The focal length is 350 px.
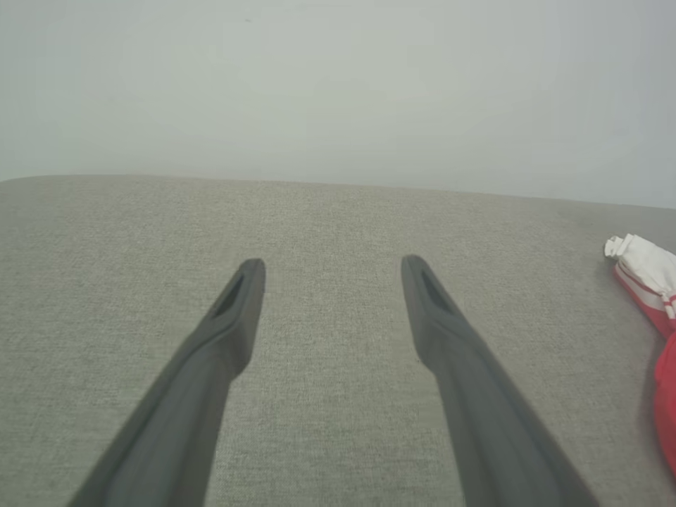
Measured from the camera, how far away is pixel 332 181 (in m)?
0.61

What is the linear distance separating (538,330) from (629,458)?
91 millimetres

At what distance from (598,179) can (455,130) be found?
32.6 centimetres

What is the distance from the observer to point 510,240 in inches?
13.76

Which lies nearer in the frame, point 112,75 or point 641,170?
point 112,75

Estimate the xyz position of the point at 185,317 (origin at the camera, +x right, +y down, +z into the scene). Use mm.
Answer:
(-105, 44, 241)

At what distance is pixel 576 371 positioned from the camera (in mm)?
229

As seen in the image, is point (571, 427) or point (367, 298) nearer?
point (571, 427)

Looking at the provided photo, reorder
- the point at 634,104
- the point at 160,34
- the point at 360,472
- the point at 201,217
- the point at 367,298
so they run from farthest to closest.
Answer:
the point at 634,104 > the point at 160,34 > the point at 201,217 > the point at 367,298 > the point at 360,472

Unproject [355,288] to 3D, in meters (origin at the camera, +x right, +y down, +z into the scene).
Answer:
(0.014, 0.027, 0.273)

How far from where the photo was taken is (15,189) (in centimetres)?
38.2

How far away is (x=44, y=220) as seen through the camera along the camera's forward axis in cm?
32.4

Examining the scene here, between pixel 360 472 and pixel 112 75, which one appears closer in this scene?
pixel 360 472

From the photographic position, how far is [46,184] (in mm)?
397

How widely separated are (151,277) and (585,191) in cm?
75.8

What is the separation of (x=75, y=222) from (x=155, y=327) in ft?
0.57

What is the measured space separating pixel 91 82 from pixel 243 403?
1.784ft

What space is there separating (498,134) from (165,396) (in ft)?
2.11

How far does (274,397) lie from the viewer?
0.20m

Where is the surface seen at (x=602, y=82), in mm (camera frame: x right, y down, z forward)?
(436, -283, 531)

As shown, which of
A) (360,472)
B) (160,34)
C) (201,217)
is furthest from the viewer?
(160,34)

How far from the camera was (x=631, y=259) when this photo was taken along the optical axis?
273 mm

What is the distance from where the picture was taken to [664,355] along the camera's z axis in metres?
0.22
